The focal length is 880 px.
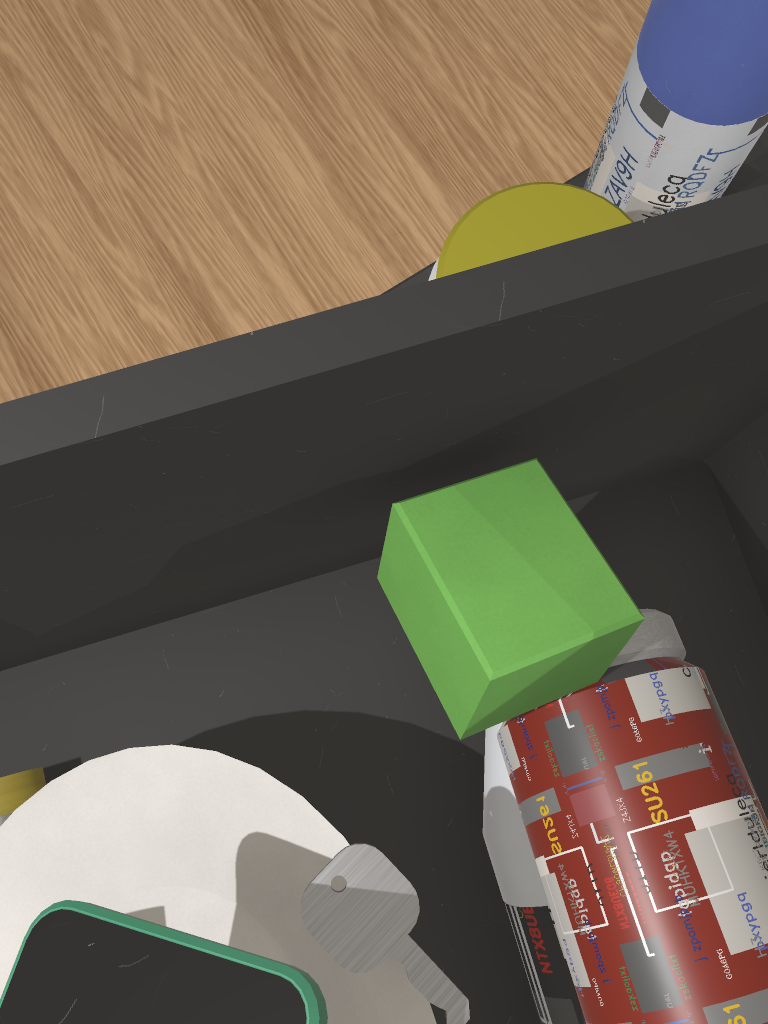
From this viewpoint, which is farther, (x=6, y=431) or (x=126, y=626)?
(x=126, y=626)

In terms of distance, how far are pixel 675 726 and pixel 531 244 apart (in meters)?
0.15

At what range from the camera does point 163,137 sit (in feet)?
4.40

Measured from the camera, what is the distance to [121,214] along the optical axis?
51.74 inches

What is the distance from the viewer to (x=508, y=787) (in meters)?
0.30

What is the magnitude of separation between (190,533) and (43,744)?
0.17 metres

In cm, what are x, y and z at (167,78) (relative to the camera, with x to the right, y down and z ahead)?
(-33.4, -66.8, 136.1)

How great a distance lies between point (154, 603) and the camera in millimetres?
317

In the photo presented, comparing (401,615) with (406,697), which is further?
(406,697)

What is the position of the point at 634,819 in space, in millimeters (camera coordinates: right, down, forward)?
(64, 79, 227)

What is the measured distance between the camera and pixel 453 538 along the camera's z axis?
0.22 meters

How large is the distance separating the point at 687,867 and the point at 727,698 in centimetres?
14.6

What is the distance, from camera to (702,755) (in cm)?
23.5

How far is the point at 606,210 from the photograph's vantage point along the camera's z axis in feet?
0.90

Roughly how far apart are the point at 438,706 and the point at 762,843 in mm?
146

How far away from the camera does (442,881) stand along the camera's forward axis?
1.116ft

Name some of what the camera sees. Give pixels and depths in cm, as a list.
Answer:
- block [503, 595]: 21.1 cm
- jar [647, 840]: 22.5 cm

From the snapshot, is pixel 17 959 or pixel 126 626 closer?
pixel 17 959
